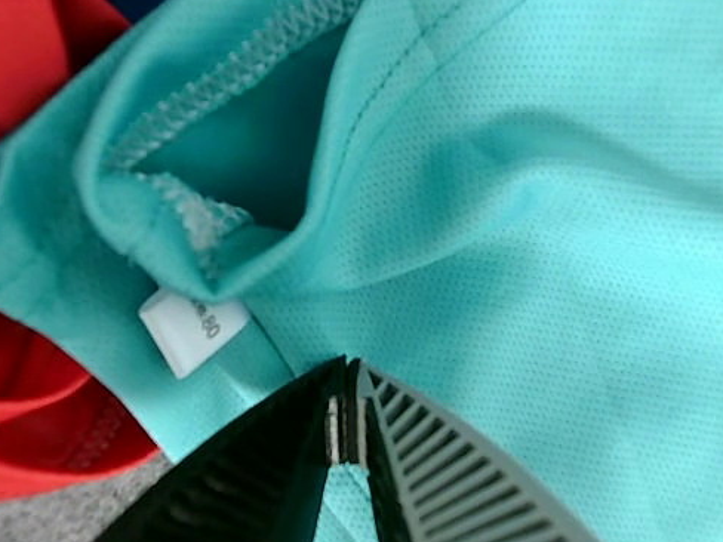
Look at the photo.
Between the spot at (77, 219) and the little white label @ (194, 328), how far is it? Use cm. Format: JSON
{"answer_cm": 2.5}
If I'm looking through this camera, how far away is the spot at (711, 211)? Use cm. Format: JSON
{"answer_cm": 12.8}
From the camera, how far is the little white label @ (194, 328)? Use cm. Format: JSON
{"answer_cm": 10.7}
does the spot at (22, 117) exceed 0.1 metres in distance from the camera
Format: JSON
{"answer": false}
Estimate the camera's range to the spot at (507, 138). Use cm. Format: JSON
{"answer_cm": 12.0}
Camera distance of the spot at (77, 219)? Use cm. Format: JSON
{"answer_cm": 9.3}
